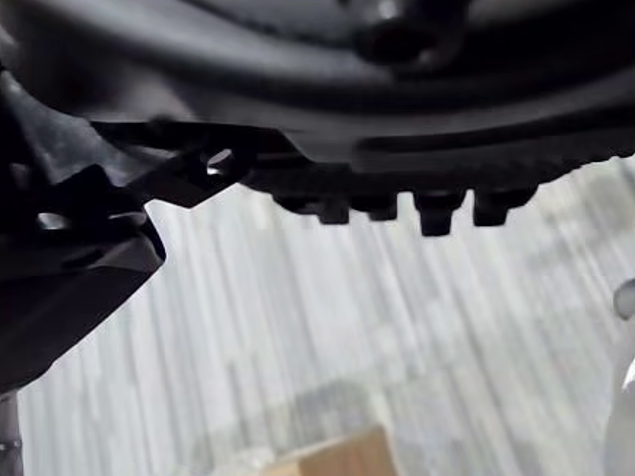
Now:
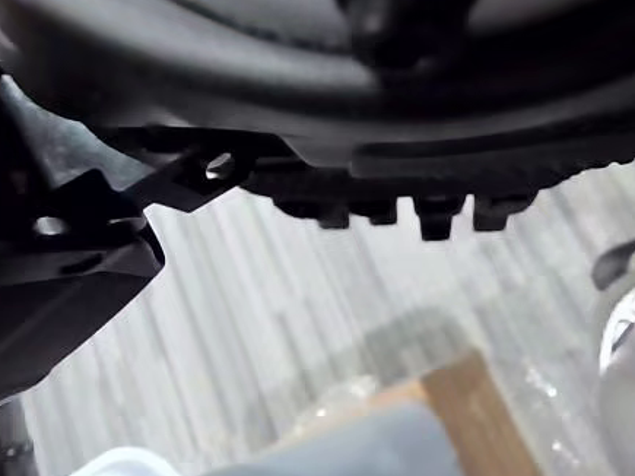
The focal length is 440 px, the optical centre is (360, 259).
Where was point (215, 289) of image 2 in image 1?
[183, 331]
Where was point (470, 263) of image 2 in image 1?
[382, 349]
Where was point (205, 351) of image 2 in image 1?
[169, 384]
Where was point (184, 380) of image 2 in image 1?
[149, 407]
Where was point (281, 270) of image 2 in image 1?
[236, 325]
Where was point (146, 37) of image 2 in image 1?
on the gripper
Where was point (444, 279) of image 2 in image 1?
[360, 359]
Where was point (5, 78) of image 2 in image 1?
on the gripper
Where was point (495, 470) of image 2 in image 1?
out of view
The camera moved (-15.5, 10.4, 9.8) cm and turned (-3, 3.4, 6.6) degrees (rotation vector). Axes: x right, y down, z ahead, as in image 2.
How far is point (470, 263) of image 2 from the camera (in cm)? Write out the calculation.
Match in image 1: (382, 349)
Lens distortion: small
With the camera's turn undone = (382, 349) rotated by (3, -3.4, -6.6) degrees = (365, 324)
Disparity in x = 365 - 470 = -105 px
Pixels from centre = 365 - 360 = 5 px
Depth = (focal length * move right - pixels from centre * move ahead) / disparity = (440 * (-15.5) - 5 * 9.8) / (-105) = (-6820 - 49) / (-105) = -6869 / (-105) = 65.4 cm
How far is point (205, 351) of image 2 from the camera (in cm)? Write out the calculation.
Match in image 1: (169, 384)
Lens distortion: small
With the camera's turn undone = (169, 384) rotated by (3, -3.4, -6.6) degrees = (155, 385)
Disparity in x = 155 - 205 = -50 px
Pixels from centre = 155 - 360 = -205 px
Depth = (focal length * move right - pixels from centre * move ahead) / disparity = (440 * (-15.5) - (-205) * 9.8) / (-50) = (-6820 - (-2009)) / (-50) = -4811 / (-50) = 96.2 cm
